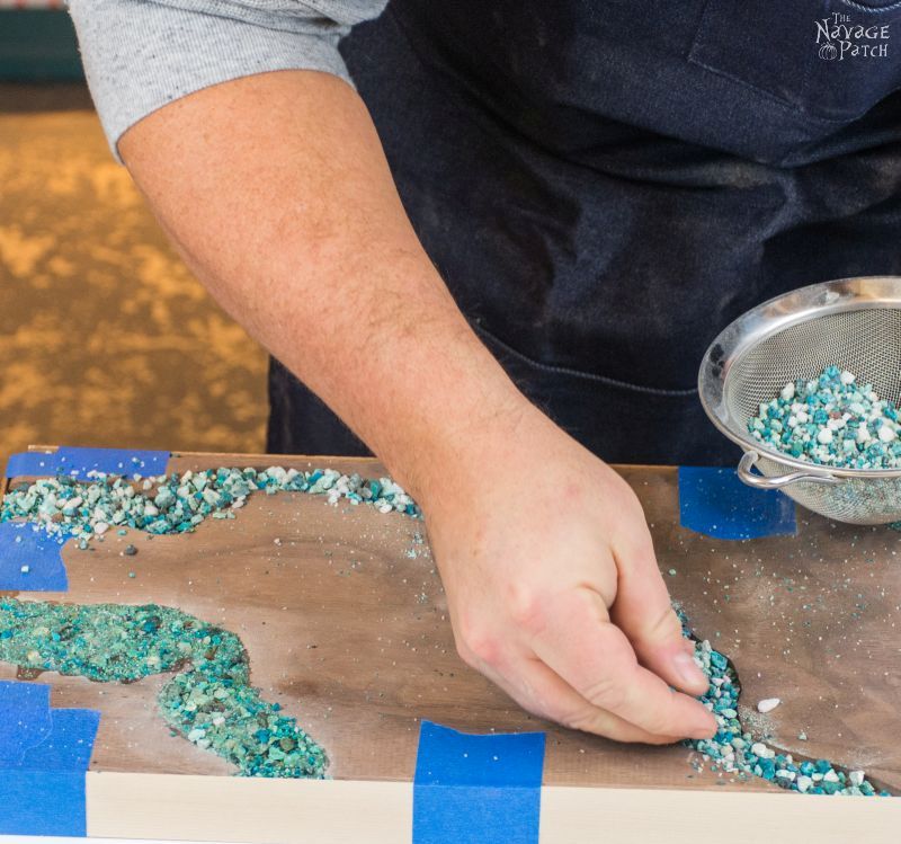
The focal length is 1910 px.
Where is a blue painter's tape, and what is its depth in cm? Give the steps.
Pixel: (88, 462)
Edges: (7, 464), (168, 460)
Span in the image = √((168 − 7)² + (464 − 460)²) = 161 px
Real span ≈ 7.0 cm
Distance = focal length × real span ÷ span in the image = 1910 × 7.0 ÷ 161 = 83.0 cm
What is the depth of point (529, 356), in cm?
91.0
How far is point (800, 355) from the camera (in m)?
0.815
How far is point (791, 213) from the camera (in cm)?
85.2
